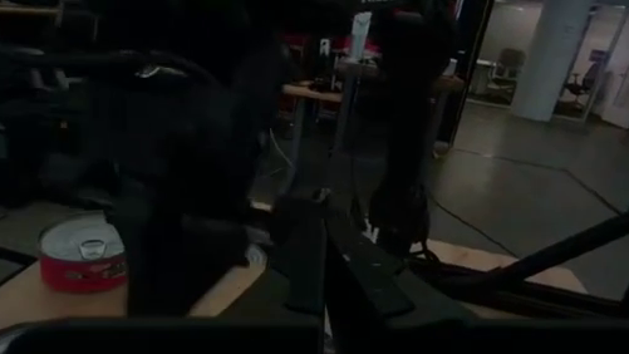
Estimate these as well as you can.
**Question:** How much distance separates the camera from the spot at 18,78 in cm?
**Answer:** 279 cm

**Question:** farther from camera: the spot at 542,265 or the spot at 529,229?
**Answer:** The spot at 529,229

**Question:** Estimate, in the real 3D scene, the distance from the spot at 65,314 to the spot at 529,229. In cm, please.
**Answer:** 328 cm

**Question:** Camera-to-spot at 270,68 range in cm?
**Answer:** 24 cm

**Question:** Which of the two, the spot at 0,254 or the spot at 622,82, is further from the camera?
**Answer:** The spot at 622,82

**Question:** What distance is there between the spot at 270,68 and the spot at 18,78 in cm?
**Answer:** 338 cm

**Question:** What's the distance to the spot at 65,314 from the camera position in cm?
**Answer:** 30 cm

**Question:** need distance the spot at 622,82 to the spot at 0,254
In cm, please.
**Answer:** 682 cm

